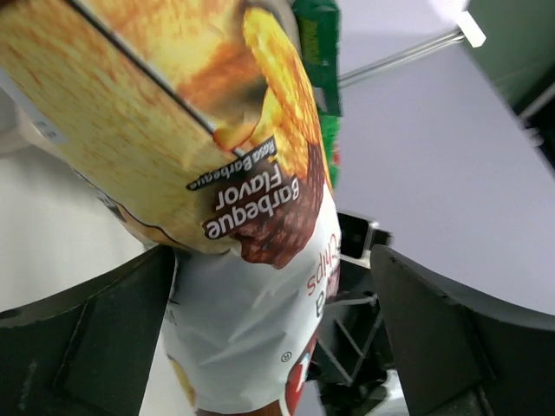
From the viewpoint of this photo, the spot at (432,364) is 94 millimetres away.
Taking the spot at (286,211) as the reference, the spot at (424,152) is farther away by 797 millimetres.
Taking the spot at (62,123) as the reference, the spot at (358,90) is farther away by 901 millimetres.
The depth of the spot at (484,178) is 880 millimetres.
